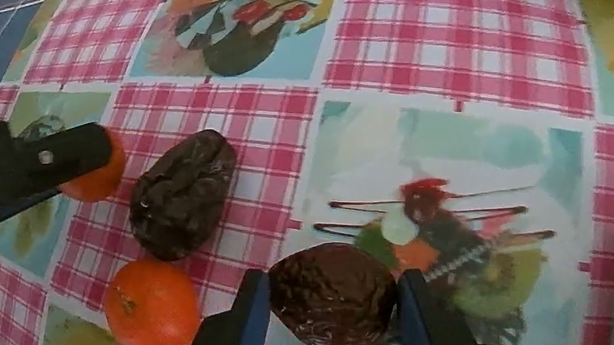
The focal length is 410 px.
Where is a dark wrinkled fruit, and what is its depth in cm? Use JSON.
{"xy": [178, 200], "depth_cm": 14.7}
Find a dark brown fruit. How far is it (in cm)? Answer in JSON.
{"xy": [332, 293], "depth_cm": 10.5}
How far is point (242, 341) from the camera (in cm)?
8.3
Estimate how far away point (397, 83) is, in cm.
17.5
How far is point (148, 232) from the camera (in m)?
0.143
